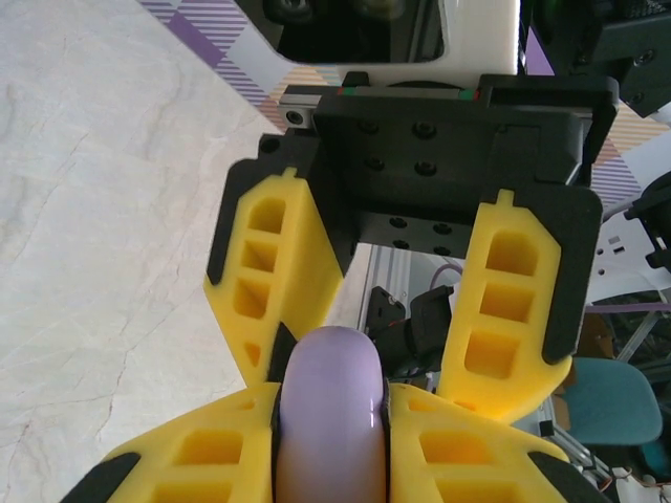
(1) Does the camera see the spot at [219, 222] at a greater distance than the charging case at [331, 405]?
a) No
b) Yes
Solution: b)
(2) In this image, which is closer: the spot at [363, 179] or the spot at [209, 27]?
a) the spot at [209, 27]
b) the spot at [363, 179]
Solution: b)
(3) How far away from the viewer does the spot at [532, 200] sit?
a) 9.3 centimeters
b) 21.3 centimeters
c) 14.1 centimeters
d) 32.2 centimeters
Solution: a)
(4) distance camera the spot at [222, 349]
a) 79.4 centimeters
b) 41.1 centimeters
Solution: b)
